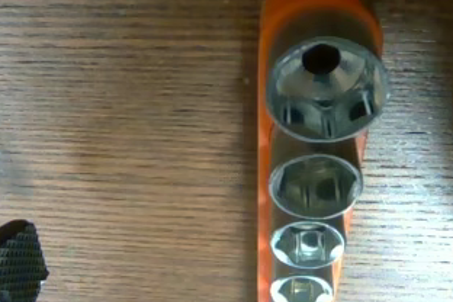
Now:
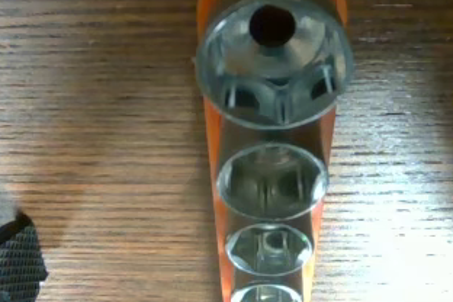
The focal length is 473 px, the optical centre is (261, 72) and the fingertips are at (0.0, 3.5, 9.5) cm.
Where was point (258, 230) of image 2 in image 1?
[296, 229]
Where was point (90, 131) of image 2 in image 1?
[151, 138]
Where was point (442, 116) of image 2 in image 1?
out of view
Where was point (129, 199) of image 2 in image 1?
[179, 199]
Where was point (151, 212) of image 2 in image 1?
[197, 212]
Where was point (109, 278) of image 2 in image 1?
[153, 270]
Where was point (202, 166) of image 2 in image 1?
[246, 172]
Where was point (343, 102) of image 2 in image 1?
[374, 121]
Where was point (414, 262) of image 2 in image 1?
[430, 268]
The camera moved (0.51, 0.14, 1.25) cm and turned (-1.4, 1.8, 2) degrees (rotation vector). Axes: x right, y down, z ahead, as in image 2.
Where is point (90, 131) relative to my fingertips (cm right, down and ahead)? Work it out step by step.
In image 1: (151, 138)
Lens distortion: small
Without the rotation = (151, 138) rotated by (1.4, -1.8, -2) degrees = (138, 131)
Shift in x = 138 - 90 = 48 px
Pixels from centre = 138 - 261 = -123 px
Depth = (focal length * move right - pixels from centre * move ahead) / shift = (473 * 0.51 - (-123) * 1.25) / 48 = (241.23 - (-153.75)) / 48 = 394.98 / 48 = 8.2 cm
Right of the camera = (x - centre x) * depth / focal length = (90 - 261) * 8.2 / 473 = -3.0 cm
Down from the camera = (y - centre y) * depth / focal length = (131 - 72) * 8.2 / 473 = 1.0 cm
From the fingertips = (right, down, depth) - fingertips = (-3.0, 1.0, 8.2) - (0.0, 3.5, 9.5) = (-3.0, -2.5, -1.3) cm
Between the fingers? no
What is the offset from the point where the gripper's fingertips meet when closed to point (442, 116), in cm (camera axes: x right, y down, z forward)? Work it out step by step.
In image 1: out of view, so can't triangulate
Depth: about 7.9 cm
Right of the camera = (x - centre x) * depth / focal length = (442 - 261) * 7.9 / 473 = 3.0 cm
Down from the camera = (y - centre y) * depth / focal length = (116 - 72) * 7.9 / 473 = 0.7 cm
From the fingertips = (right, down, depth) - fingertips = (3.0, 0.7, 7.9) - (0.0, 3.5, 9.5) = (3.0, -2.8, -1.6) cm
Between the fingers? no
